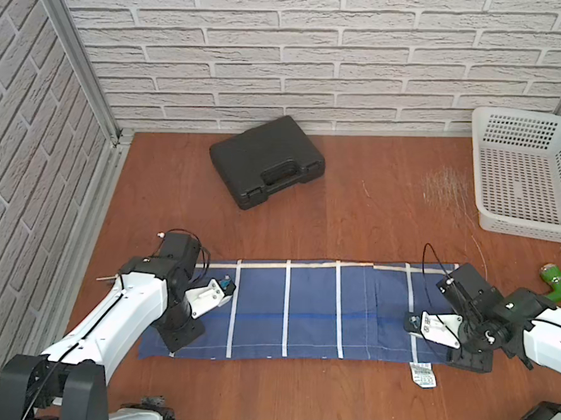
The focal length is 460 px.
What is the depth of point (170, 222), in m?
1.058
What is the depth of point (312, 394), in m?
0.823
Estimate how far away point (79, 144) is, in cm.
110.5
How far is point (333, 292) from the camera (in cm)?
93.2
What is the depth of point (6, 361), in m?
0.846
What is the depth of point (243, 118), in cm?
123.5
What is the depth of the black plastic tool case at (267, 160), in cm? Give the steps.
True span ≈ 24.8 cm
Edge pixels: (222, 180), (312, 140)
Span in pixels = √((312 - 222)² + (180 - 140)²) = 98 px
Depth = focal length · true span / span in pixels = 460 · 24.8 / 98 = 116.4 cm
